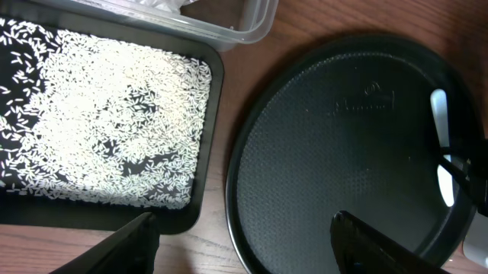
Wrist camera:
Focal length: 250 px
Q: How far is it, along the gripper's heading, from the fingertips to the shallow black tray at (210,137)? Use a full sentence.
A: Along the tool axis, the shallow black tray at (210,137) sits beyond the tool tip by 17.2 centimetres.
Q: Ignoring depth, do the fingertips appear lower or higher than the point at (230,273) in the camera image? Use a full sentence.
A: In the camera image, the fingertips appear higher than the point at (230,273).
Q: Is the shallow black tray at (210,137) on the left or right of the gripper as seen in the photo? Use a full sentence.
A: In this image, the shallow black tray at (210,137) sits on the gripper's left.
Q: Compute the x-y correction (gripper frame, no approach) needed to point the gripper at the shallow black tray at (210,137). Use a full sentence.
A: To center the shallow black tray at (210,137) on the tool axis, the gripper moves 4.0 centimetres to the left and 4.7 centimetres down.
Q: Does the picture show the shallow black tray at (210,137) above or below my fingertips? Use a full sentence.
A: The shallow black tray at (210,137) appears above the fingertips in the picture.
